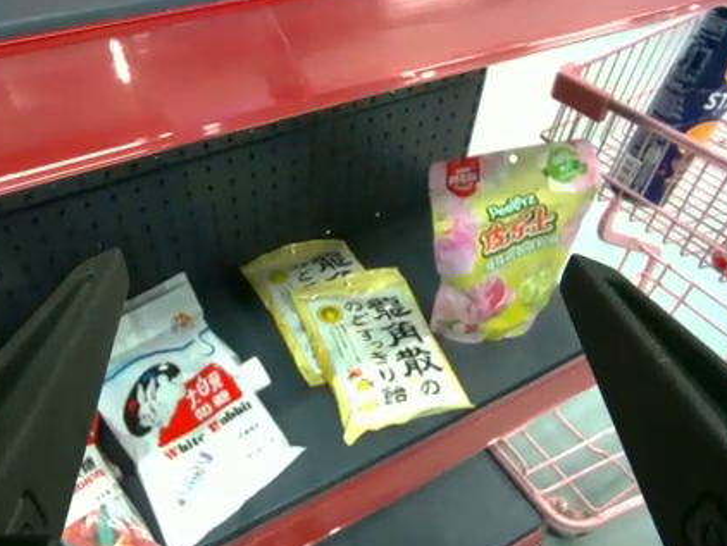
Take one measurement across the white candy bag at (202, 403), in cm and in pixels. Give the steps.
Actual span ≈ 14.5 cm
Edge pixels: (121, 444), (264, 372)
Span in pixels = √((264 - 121)² + (444 - 372)²) = 160 px
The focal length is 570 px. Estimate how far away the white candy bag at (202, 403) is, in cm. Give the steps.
Distance = focal length · actual span / span in pixels = 570 · 14.5 / 160 = 51.7 cm
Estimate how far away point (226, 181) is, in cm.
60.3
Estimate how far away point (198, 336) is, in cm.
55.0
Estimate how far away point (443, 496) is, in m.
0.912
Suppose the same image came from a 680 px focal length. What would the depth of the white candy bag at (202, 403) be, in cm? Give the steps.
Distance = focal length · actual span / span in pixels = 680 · 14.5 / 160 = 61.6 cm
